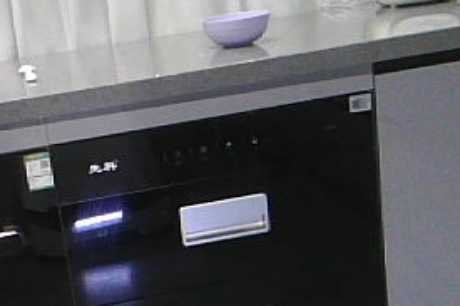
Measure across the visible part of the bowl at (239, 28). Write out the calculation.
Physical span ~ 11.3 cm
Edges: (207, 32), (267, 26)
Span in pixels = sqrt((267 - 207)**2 + (32 - 26)**2) = 60 px
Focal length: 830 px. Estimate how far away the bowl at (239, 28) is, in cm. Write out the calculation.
Depth = focal length * physical span / span in pixels = 830 * 11.3 / 60 = 156.3 cm
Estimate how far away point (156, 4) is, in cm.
201.3
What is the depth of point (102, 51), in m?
1.85
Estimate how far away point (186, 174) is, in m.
1.46
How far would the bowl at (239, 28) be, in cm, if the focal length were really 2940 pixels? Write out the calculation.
Depth = focal length * physical span / span in pixels = 2940 * 11.3 / 60 = 553.7 cm
